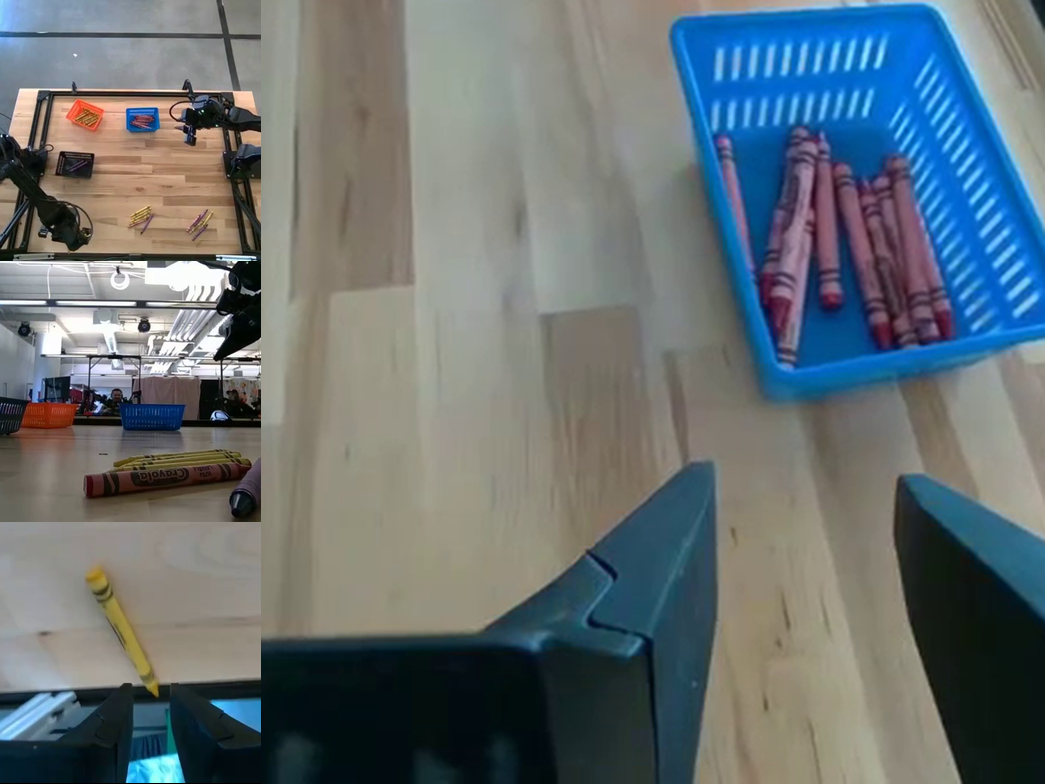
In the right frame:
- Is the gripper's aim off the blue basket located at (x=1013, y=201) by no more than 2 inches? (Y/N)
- N.
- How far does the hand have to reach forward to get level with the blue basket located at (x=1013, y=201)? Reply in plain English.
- The forward distance from the fingertips along the approach axis to the blue basket located at (x=1013, y=201) is 18.2 centimetres.
